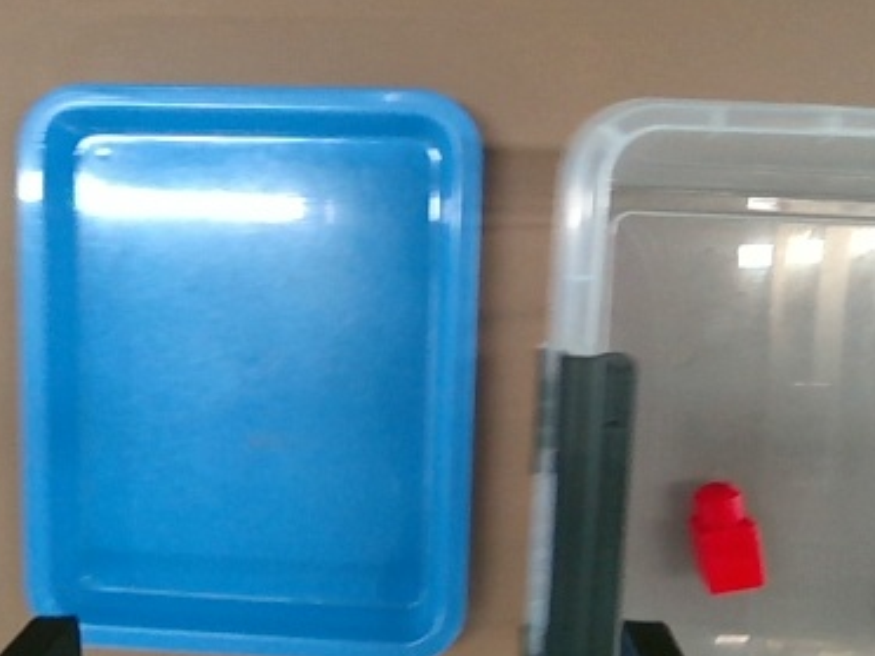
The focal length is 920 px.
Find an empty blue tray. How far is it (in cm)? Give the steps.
Position in the image: (255, 403)
Edge pixels: (238, 654), (252, 87)
Size in pixels = √((252 − 238)² + (654 − 87)²) = 567 px
True size ≈ 33.3 cm
Distance from the camera = focal length × true size / size in pixels = 920 × 33.3 / 567 = 54.0 cm
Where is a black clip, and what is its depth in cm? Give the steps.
Position in the image: (586, 553)
Edge pixels: (554, 558), (620, 563)
Size in pixels = √((620 − 554)² + (563 − 558)²) = 66 px
True size ≈ 2.7 cm
Distance from the camera = focal length × true size / size in pixels = 920 × 2.7 / 66 = 37.6 cm
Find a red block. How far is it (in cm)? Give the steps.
Position in the image: (727, 534)
Edge pixels: (713, 480), (736, 591)
Size in pixels = √((736 − 713)² + (591 − 480)²) = 113 px
True size ≈ 6.2 cm
Distance from the camera = focal length × true size / size in pixels = 920 × 6.2 / 113 = 50.5 cm
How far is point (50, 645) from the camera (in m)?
0.139
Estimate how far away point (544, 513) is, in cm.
38.6
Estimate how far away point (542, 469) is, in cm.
38.7
